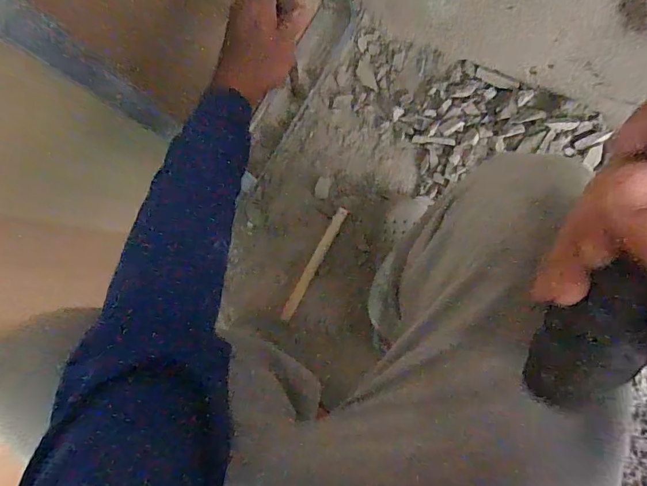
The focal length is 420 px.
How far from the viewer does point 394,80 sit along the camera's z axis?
0.812m

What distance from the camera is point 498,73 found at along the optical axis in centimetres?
75.1

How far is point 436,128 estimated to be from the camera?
77.3 centimetres

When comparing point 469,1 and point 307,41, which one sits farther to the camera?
point 307,41

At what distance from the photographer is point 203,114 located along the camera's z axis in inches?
15.71

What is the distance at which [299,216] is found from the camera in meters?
0.816

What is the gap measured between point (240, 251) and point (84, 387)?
1.840 feet

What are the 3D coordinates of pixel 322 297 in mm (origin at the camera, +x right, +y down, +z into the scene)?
(-3, 105, 806)

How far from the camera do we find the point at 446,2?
0.642 metres

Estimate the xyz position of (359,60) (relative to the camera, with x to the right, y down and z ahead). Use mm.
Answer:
(70, -355, 823)

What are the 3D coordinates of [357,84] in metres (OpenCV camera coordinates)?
(0.067, -0.308, 0.823)

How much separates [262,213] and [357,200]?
188 millimetres

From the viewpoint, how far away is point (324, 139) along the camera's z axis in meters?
0.810

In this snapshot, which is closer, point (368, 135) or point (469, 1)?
point (469, 1)

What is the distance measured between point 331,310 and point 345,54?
1.627 ft

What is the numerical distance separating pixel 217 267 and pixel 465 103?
1.927 feet

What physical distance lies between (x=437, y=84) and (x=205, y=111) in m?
0.534

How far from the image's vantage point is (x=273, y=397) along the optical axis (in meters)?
0.601

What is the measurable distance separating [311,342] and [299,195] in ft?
0.926

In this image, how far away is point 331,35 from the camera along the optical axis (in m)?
0.818
